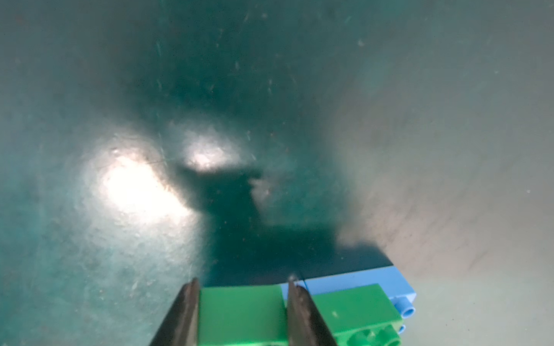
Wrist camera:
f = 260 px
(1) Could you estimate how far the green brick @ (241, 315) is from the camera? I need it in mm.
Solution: 94 millimetres
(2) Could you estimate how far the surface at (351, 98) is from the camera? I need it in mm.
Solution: 107 millimetres
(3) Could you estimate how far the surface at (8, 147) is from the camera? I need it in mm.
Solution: 74 millimetres
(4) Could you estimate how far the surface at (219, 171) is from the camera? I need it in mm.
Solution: 104 millimetres
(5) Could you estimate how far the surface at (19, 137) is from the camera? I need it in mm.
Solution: 74 millimetres
